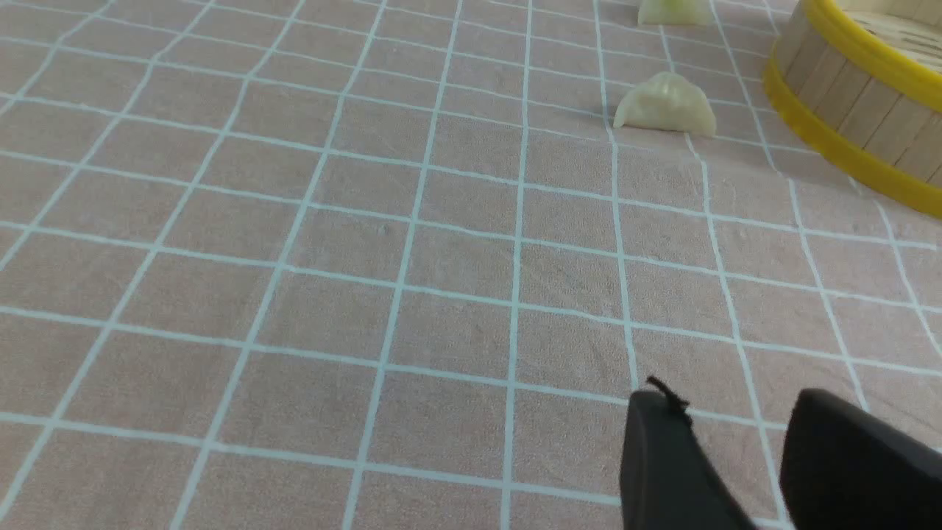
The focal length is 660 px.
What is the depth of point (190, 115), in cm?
32.1
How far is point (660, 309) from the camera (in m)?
0.28
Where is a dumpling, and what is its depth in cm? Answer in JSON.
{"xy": [665, 104], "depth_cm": 38.4}
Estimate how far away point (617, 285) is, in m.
0.29
